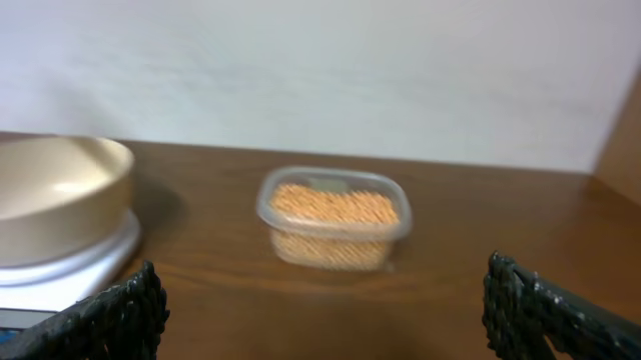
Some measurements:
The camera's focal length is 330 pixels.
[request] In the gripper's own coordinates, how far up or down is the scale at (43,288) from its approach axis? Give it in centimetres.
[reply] Shift 13.2 cm down.
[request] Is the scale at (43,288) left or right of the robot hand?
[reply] Left!
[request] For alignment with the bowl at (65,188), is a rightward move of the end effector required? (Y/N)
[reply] N
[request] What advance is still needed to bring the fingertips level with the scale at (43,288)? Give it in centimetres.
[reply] Around 14.1 cm to go.
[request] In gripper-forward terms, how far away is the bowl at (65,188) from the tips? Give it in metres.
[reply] 0.254 m.
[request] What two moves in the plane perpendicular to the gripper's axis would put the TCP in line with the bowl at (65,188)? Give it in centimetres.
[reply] Shift 28.8 cm left and 9.1 cm down.
